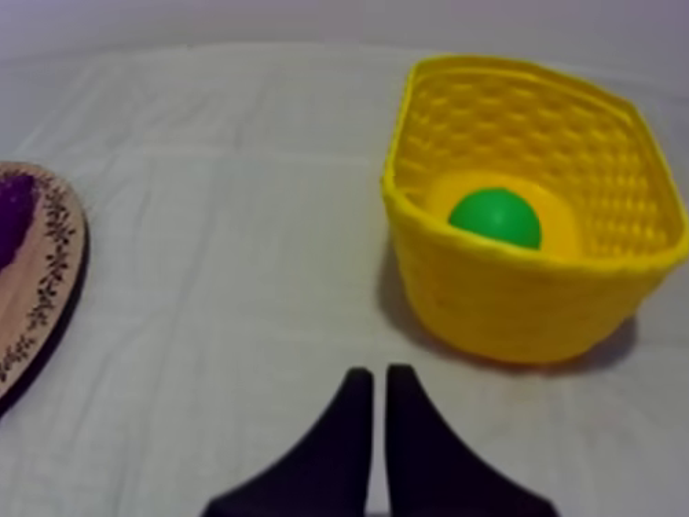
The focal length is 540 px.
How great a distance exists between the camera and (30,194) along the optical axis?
1.221 feet

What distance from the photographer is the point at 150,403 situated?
283 millimetres

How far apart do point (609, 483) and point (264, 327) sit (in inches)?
8.85

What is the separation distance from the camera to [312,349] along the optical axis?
1.036 feet

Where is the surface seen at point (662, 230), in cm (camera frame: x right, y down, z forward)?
(19.5, -1.8, 28.8)

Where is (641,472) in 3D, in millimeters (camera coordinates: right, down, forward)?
(170, 126, 258)

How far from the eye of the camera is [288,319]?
1.083 ft

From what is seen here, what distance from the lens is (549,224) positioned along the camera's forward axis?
1.327 ft

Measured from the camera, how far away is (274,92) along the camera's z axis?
0.53m

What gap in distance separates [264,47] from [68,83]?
0.24m

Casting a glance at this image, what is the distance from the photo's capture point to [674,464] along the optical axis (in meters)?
0.26

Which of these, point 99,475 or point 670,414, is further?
point 670,414

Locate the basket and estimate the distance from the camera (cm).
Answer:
[530,296], 24.9 cm

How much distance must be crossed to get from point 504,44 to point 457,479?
2.058 feet

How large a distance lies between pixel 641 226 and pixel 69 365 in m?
0.38

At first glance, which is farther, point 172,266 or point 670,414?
point 172,266

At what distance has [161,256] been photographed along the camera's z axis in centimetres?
36.2

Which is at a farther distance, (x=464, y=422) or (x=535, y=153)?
(x=535, y=153)
